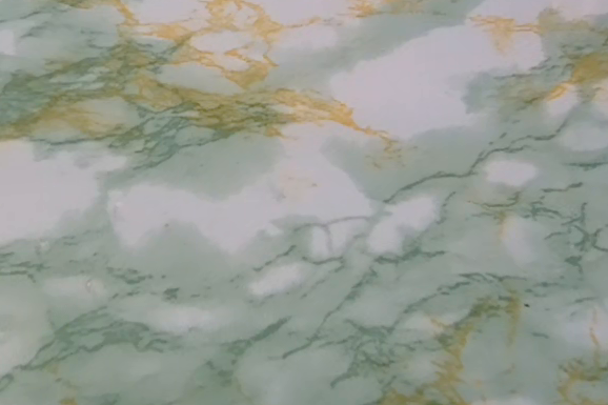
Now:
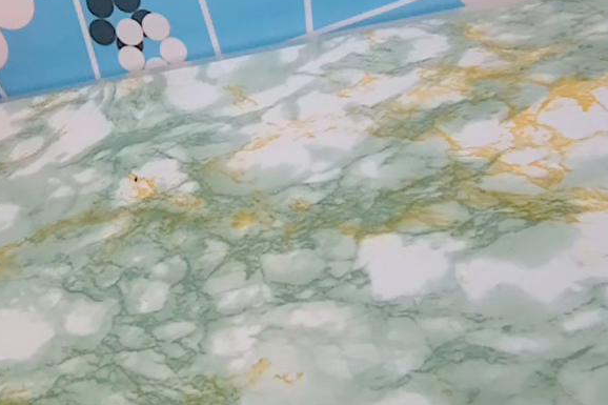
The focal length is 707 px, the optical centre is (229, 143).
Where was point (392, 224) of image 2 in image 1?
[24, 126]
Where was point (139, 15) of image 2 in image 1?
out of view
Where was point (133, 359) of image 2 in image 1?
out of view
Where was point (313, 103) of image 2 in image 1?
out of view
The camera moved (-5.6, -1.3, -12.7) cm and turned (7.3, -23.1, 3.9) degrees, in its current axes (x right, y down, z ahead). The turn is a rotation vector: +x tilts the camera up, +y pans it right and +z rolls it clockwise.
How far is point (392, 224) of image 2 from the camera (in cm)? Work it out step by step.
Same point in image 1: (24, 126)
Lens distortion: small
Corrected for the turn = (24, 126) rotated by (-7.3, 23.1, -3.9) degrees = (317, 221)
Shift in x = 317 - 392 = -75 px
Pixels from centre = 317 - 229 = 88 px
Depth = (focal length × move right - pixels from centre × move ahead) / shift = (707 × (-5.6) - 88 × (-12.7)) / (-75) = (-3959.2 - (-1117.6)) / (-75) = -2841.6 / (-75) = 37.9 cm
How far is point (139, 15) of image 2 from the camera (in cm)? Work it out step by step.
Same point in image 1: out of view, so can't triangulate
Depth ≈ 61.4 cm
